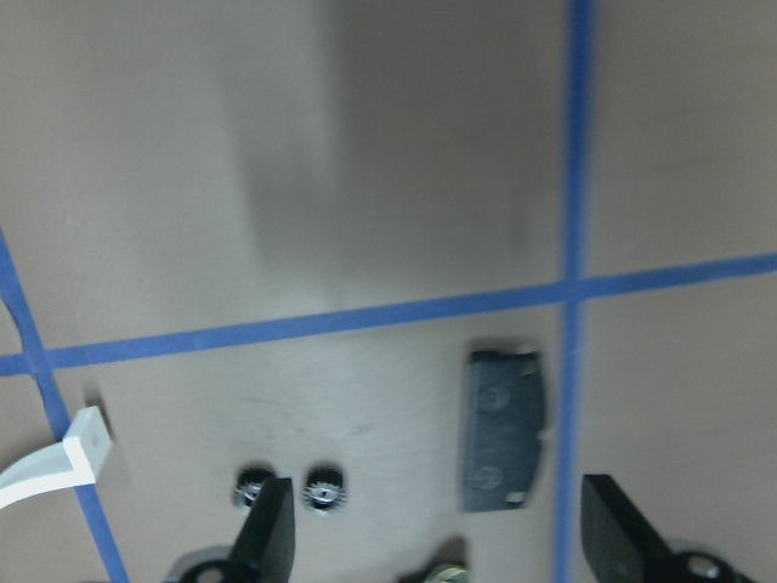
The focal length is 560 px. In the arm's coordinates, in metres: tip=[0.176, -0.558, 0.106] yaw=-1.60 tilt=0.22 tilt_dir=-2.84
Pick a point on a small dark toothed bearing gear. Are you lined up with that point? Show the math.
Small dark toothed bearing gear: at (324, 486)
Going straight down, the gripper lands at: (402, 345)
Error right in the picture ≈ -0.040 m
Error up in the picture ≈ -0.071 m
Picture right, in the arm's axes = (cos(yaw), sin(yaw)) = (cos(-1.60), sin(-1.60)) = (-0.029, -1.000)
Picture up, in the arm's axes = (-sin(yaw), cos(yaw)) = (1.000, -0.029)
Move = error right × picture right + error up × picture up = -0.040 × (-0.029, -1.000) + (-0.071) × (1.000, -0.029) = (-0.070, 0.042) m
Goal = tip + move = (0.176, -0.558) + (-0.070, 0.042) = (0.106, -0.516) m
Distance to move = √((-0.070)² + 0.042²) = 0.082 m
Lined up (within 0.02 m)? 0.082 ≥ 0.02, so no
